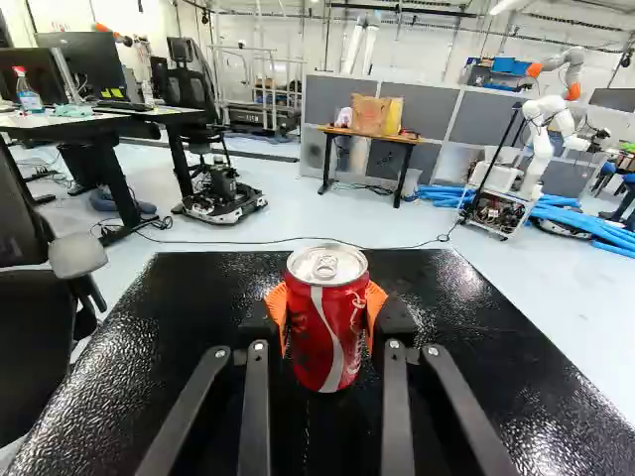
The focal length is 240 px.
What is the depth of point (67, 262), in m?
0.515
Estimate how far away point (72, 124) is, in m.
1.182
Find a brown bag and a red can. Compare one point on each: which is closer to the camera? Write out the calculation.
Brown bag: at (369, 109), depth ~ 203.7 cm
Red can: at (327, 275), depth ~ 15.3 cm
Comparison: 15.3 < 203.7
Closer: red can
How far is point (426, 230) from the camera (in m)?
2.275
